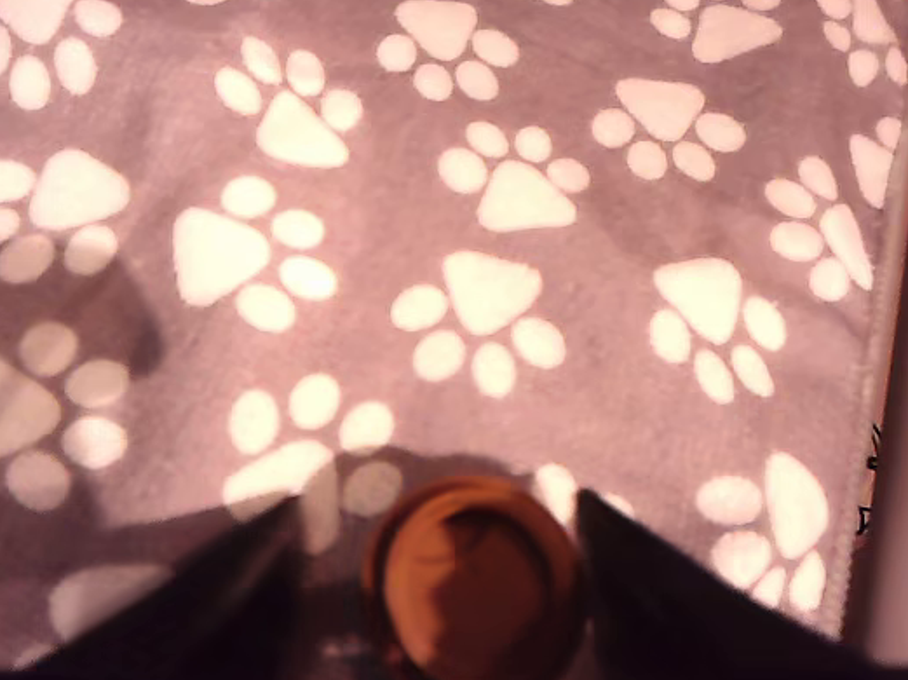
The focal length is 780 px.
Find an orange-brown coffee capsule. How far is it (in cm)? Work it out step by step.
Pixel: (474, 581)
Edge pixels: (369, 615), (581, 573)
Span in the image = sqrt((581 - 369)**2 + (615 - 573)**2) = 216 px
Real span ~ 2.9 cm
Distance from the camera = focal length * real span / span in the image = 780 * 2.9 / 216 = 10.5 cm
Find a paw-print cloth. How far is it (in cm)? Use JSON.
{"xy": [338, 213], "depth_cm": 15.9}
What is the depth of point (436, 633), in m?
0.101
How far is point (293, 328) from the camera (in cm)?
14.7
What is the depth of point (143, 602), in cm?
9.2
